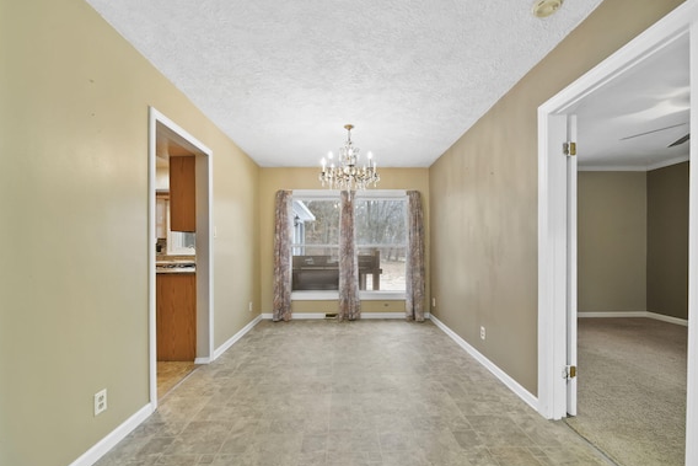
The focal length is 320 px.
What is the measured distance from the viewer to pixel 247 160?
194 inches

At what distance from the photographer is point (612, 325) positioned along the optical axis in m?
4.95

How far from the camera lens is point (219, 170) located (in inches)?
150

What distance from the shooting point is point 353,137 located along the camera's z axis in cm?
406

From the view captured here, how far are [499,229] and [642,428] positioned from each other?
1711 mm

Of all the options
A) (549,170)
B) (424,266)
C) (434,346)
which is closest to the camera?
(549,170)

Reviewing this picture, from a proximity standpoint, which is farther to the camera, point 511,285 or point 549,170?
point 511,285

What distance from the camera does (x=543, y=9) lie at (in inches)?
71.8

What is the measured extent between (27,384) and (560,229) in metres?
3.19

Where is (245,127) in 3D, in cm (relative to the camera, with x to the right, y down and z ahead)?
(-121, -122, 374)

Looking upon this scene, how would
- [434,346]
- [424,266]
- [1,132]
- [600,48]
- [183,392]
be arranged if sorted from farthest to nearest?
[424,266] → [434,346] → [183,392] → [600,48] → [1,132]

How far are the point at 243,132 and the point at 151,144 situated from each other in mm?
1616

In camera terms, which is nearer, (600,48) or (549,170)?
(600,48)

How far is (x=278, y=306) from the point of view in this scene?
17.6ft

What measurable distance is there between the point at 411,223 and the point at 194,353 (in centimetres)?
377

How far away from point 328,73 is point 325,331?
3.53 metres

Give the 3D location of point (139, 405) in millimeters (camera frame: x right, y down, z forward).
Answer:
(-1495, 1232, 2227)

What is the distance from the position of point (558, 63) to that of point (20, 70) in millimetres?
3041

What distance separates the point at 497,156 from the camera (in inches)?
120

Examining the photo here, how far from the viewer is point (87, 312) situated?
1.81 meters

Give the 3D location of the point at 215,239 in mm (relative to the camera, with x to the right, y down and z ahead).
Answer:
(-1550, 80, 3685)

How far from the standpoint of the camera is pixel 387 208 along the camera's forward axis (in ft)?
19.1

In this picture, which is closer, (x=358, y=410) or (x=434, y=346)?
(x=358, y=410)
